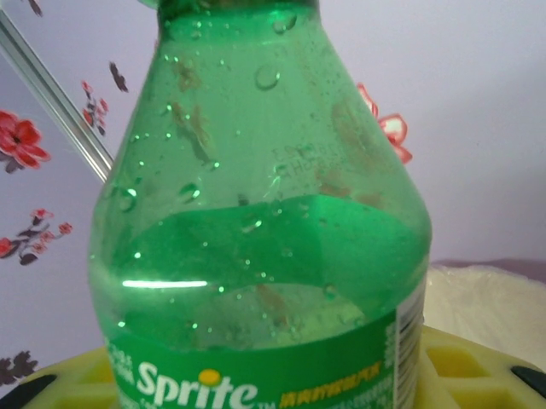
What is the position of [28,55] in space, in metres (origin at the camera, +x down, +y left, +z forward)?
(-0.271, 0.447, 0.596)

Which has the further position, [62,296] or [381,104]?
[62,296]

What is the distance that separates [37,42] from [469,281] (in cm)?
73.7

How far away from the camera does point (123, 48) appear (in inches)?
16.60

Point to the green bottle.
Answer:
(265, 221)

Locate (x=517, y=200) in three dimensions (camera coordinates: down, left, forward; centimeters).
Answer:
(-0.3, -15.8, 21.5)

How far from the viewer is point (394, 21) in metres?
0.208

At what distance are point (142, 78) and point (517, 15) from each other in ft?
1.307

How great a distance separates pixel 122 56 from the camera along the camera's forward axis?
1.422 feet

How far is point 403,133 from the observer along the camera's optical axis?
9.59 inches

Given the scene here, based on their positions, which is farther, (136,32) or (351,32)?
(136,32)

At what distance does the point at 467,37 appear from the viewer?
0.188 m

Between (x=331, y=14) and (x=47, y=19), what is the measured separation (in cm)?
50.1

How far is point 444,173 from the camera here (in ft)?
0.782

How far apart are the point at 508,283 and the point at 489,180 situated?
0.067m

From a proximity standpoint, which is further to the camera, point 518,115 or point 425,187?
point 425,187

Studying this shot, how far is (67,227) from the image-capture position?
60.0 centimetres

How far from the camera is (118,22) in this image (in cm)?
40.0
